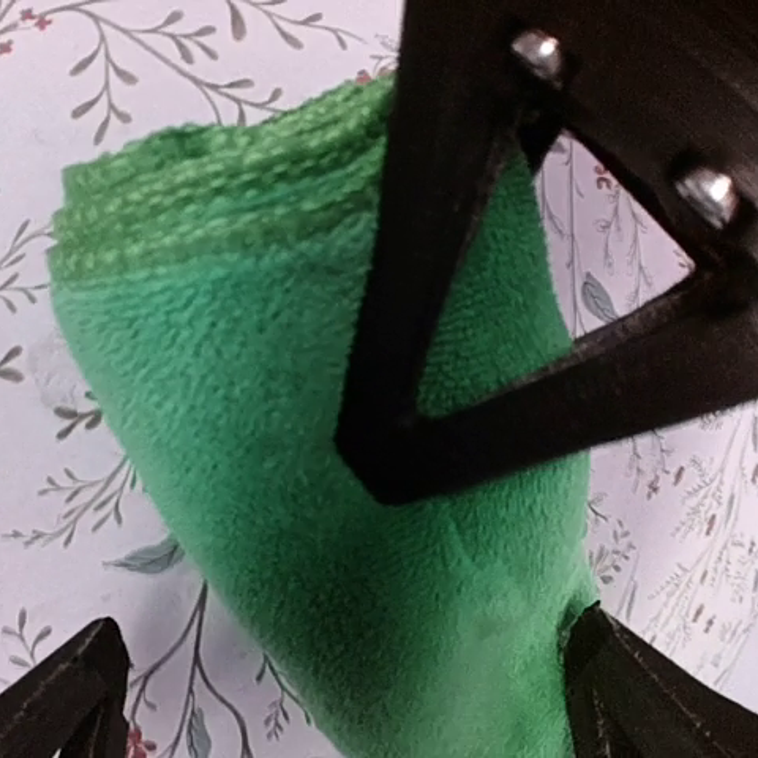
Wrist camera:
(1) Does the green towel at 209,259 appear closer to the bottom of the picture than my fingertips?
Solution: no
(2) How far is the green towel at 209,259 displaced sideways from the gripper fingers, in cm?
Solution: left: 1.7 cm
